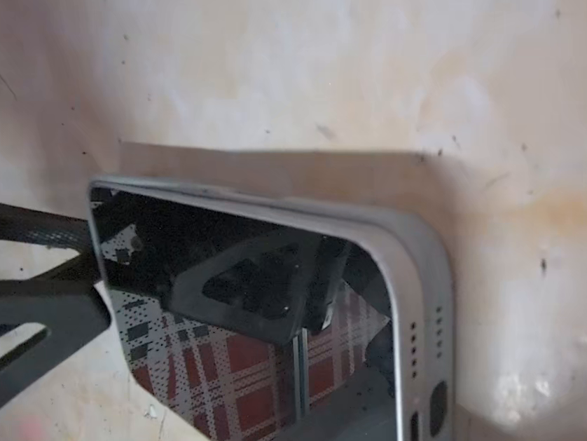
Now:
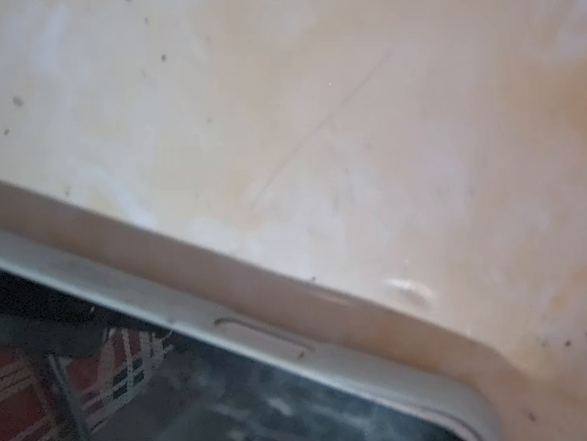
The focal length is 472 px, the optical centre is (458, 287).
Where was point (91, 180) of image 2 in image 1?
[157, 84]
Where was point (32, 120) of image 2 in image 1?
[131, 48]
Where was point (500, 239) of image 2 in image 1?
[376, 53]
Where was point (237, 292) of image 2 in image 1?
[230, 155]
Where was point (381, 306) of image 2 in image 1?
[309, 145]
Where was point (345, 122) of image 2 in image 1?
out of view
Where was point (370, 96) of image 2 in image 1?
out of view
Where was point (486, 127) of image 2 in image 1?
out of view
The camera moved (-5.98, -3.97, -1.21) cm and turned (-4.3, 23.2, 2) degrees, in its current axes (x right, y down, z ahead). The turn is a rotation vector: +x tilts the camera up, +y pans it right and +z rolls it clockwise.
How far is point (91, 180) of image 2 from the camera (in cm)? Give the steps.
Match in image 1: (157, 84)
Lens distortion: small, but non-square pixels can throw off triangulation
Estimated depth ≈ 10.1 cm
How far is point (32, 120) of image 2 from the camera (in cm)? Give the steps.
Match in image 1: (131, 48)
Lens distortion: small, but non-square pixels can throw off triangulation
Estimated depth ≈ 9.9 cm
